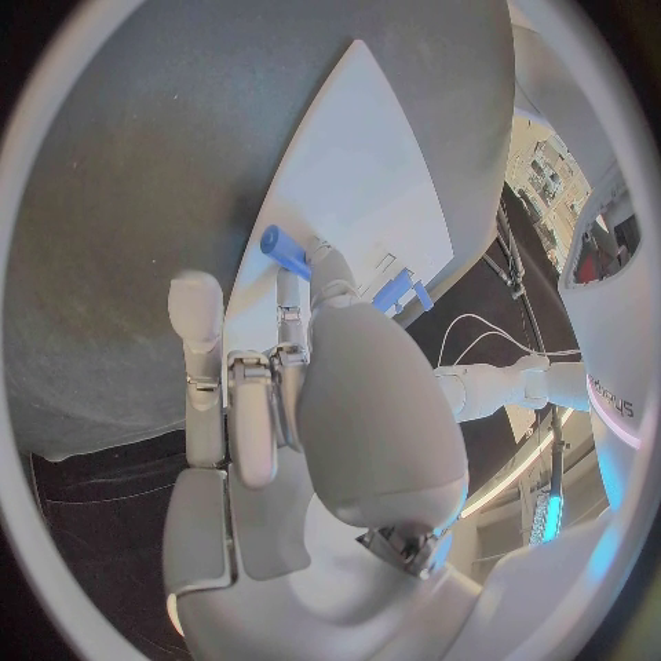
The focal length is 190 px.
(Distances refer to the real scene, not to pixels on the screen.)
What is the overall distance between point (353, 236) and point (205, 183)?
4.15 inches

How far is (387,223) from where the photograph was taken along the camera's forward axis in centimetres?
14.4

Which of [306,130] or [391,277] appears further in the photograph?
[391,277]

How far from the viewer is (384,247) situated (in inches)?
6.69

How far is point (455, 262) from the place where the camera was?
14.32 inches

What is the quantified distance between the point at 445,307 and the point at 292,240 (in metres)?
0.79

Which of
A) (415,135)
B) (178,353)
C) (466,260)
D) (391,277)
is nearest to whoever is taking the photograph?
(415,135)

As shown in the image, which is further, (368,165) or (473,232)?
(473,232)

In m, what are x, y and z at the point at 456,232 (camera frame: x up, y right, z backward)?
(0.121, 0.206, -0.229)

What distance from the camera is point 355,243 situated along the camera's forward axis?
0.474ft

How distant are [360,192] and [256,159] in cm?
6.7

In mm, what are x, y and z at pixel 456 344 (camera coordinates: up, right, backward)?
(-53, 563, -667)

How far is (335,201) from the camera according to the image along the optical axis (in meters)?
0.10

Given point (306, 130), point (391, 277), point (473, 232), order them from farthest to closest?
1. point (473, 232)
2. point (391, 277)
3. point (306, 130)

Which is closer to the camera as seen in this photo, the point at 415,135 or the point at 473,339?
the point at 415,135

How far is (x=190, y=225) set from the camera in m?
0.07

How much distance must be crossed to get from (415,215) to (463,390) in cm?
33.8

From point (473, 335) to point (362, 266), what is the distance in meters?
0.74

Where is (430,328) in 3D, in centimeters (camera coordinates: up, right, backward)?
(0.4, 47.1, -74.1)

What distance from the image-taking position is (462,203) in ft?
0.57

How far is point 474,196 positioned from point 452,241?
0.268 ft

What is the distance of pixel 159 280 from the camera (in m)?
0.08

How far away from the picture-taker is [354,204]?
11.2cm
